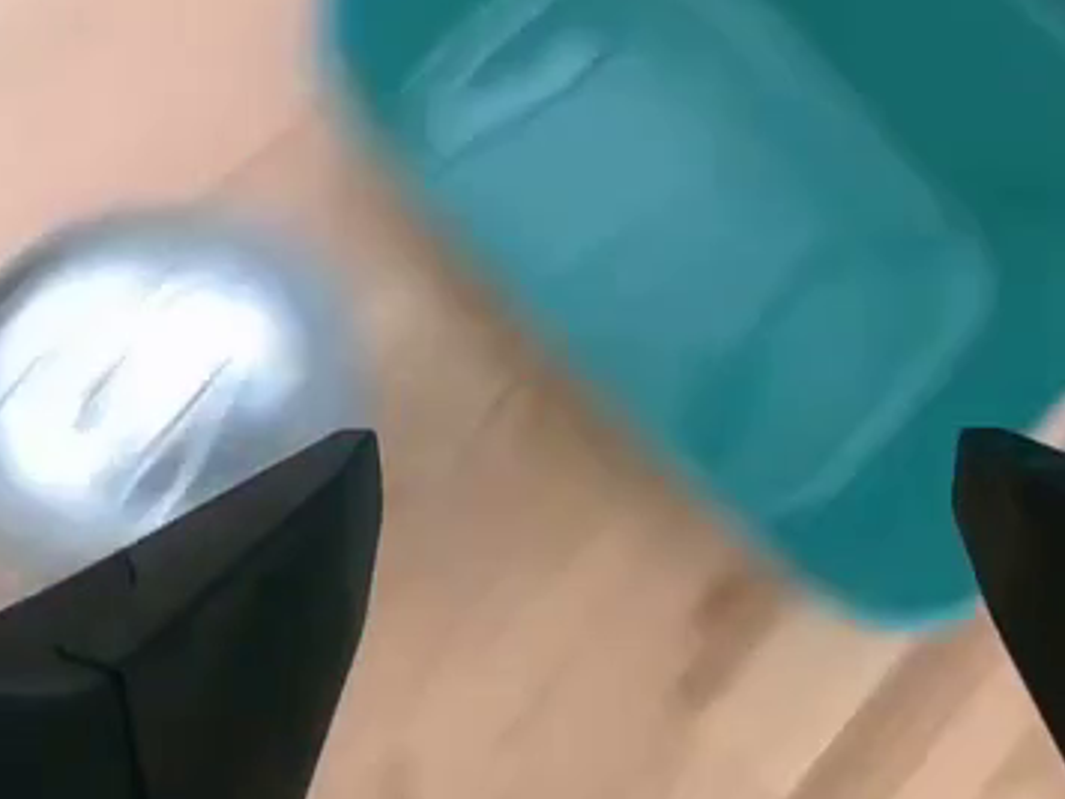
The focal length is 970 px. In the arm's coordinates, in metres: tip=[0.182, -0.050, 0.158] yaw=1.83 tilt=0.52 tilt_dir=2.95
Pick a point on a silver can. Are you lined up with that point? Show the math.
Silver can: at (148, 369)
Spot straight below the gripper: (471, 439)
Offset right in the image ≈ -0.064 m
Offset up in the image ≈ 0.013 m
Image right, in the arm's axes = (cos(yaw), sin(yaw)) = (cos(1.83), sin(1.83)) = (-0.256, 0.967)
Image up, in the arm's axes = (-sin(yaw), cos(yaw)) = (-0.967, -0.256)
Move = offset right × image right + offset up × image up = -0.064 × (-0.256, 0.967) + 0.013 × (-0.967, -0.256) = (0.004, -0.065) m
Goal = tip + move = (0.182, -0.050) + (0.004, -0.065) = (0.186, -0.115) m
Distance to move = √(0.004² + (-0.065)²) = 0.065 m
Lined up (within 0.02 m)? 0.065 ≥ 0.02, so no
